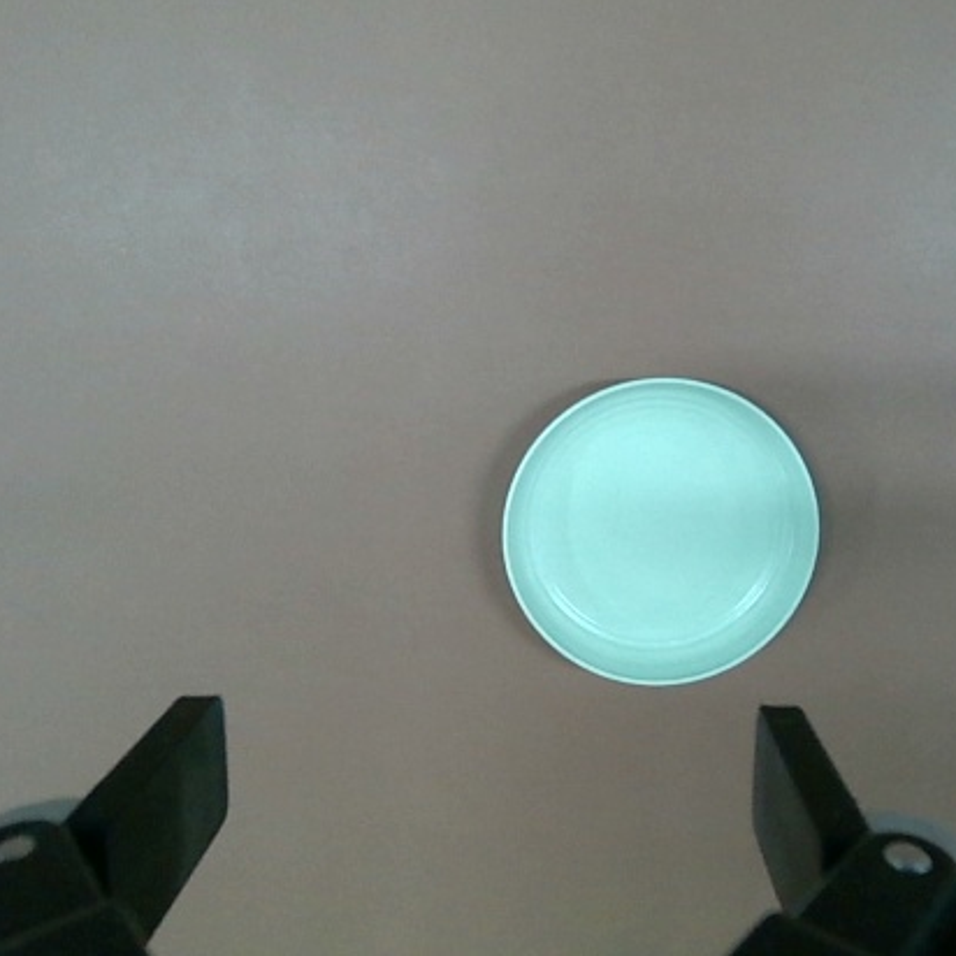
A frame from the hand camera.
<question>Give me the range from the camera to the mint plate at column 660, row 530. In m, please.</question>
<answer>0.586 m</answer>
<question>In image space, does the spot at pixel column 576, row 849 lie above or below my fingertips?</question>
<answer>Below</answer>
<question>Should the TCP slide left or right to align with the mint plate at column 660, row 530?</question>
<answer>Right</answer>
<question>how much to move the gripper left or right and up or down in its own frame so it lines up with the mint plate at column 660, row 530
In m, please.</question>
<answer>0.081 m to the right and 0.053 m down</answer>
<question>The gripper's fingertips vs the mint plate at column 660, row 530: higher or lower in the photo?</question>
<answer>Lower</answer>
